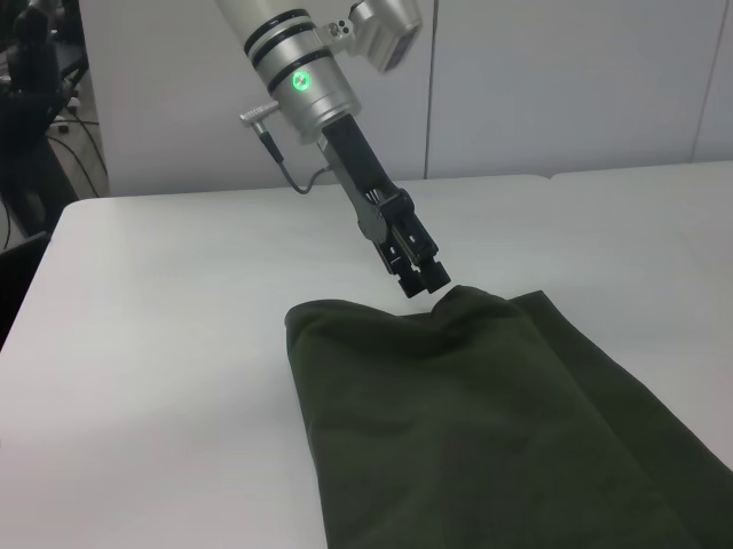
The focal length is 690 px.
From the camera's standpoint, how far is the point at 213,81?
0.826 meters

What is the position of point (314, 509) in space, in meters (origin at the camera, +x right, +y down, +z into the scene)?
(-0.034, 0.135, 0.402)

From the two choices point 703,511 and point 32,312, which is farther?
point 32,312

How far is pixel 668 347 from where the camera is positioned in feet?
1.827

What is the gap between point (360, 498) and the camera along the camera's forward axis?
1.309ft

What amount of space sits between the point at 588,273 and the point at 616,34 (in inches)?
15.30

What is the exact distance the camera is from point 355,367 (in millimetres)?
512

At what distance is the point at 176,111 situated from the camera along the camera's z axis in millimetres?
834

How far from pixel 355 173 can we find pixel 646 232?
1.351 feet

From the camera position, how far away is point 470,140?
923 mm

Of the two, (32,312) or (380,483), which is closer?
(380,483)

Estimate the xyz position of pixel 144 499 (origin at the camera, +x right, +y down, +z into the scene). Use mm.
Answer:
(-132, 129, 405)

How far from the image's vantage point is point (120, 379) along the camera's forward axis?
50.8cm

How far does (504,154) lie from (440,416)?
0.558m

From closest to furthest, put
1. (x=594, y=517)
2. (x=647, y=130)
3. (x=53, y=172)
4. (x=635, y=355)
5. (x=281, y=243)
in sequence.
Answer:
(x=594, y=517) → (x=635, y=355) → (x=281, y=243) → (x=647, y=130) → (x=53, y=172)

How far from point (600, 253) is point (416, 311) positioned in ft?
0.759

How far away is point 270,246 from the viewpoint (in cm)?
71.8
